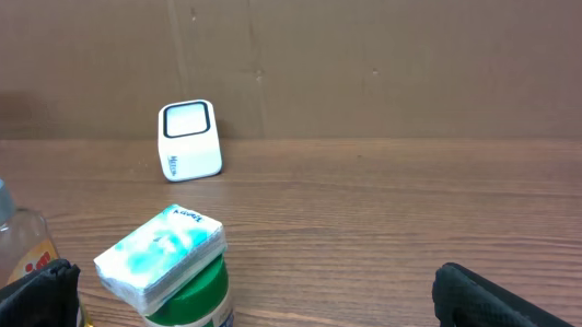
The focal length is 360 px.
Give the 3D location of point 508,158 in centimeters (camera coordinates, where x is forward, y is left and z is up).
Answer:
(52.6, -30.9, 0.8)

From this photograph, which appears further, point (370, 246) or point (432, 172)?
point (432, 172)

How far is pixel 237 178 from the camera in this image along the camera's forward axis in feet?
1.722

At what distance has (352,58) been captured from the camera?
56.5cm

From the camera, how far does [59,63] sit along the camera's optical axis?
2.182 ft

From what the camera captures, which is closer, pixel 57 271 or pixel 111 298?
pixel 57 271

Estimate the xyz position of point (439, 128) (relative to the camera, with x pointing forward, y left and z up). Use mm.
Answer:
(594, -241, 58)

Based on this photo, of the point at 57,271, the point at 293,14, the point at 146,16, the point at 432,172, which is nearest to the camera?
the point at 57,271

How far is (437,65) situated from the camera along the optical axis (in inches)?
21.62

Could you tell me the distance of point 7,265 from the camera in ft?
0.717

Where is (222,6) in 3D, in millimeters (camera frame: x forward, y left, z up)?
(559, 111, 256)

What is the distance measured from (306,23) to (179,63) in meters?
0.238

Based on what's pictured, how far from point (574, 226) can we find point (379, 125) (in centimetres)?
29.4

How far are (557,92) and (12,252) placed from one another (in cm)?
67.3

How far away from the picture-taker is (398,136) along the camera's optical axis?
0.613 meters

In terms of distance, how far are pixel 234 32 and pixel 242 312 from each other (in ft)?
1.442

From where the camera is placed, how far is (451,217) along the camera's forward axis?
1.360ft

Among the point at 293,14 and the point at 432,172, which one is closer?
the point at 432,172

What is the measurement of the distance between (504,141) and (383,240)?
1.053 ft

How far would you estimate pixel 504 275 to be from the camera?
33.5 centimetres

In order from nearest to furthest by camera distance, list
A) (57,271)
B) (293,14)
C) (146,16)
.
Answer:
(57,271) < (293,14) < (146,16)

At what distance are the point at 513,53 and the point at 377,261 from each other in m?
0.384

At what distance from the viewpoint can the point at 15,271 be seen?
222mm
